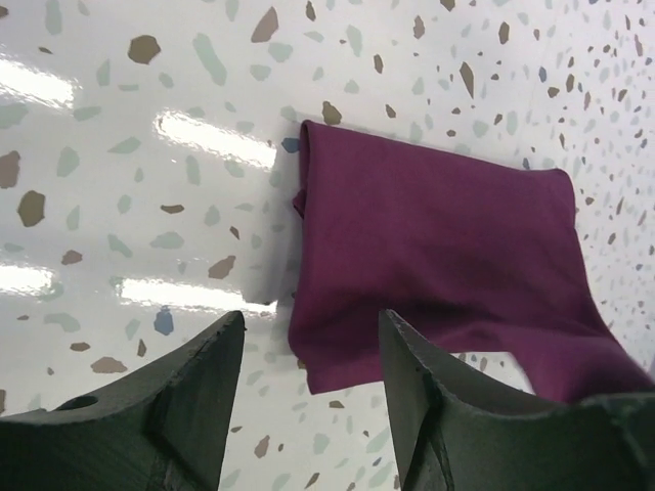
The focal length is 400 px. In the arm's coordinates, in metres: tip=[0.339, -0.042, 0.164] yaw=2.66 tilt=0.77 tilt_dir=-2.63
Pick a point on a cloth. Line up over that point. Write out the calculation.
Cloth: pixel (440, 246)
Where the gripper would land: (217, 241)
Offset right in the image ~ 0.176 m
Offset up in the image ~ -0.013 m
Image right, in the arm's axes = (cos(yaw), sin(yaw)) = (cos(2.66), sin(2.66)) = (-0.886, 0.463)
Image up, in the arm's axes = (-sin(yaw), cos(yaw)) = (-0.463, -0.886)
Move = offset right * image right + offset up * image up = 0.176 * (-0.886, 0.463) + (-0.013) * (-0.463, -0.886) = (-0.150, 0.093) m
New position = tip + move = (0.339, -0.042) + (-0.150, 0.093) = (0.189, 0.051) m
Length of the move = sqrt((-0.150)**2 + 0.093**2) = 0.176 m
Lined up to begin with (within 0.02 m)? 0.176 >= 0.02, so no
